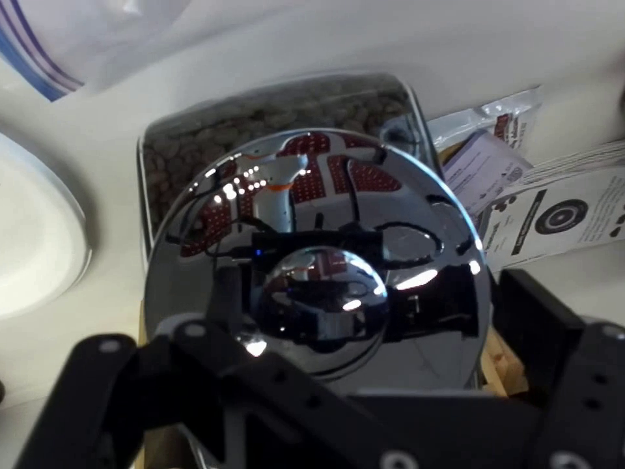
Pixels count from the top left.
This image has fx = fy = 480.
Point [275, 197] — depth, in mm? 175
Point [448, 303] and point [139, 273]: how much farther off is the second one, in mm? 213
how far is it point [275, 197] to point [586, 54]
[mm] 247
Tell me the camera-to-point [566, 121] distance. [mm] 352
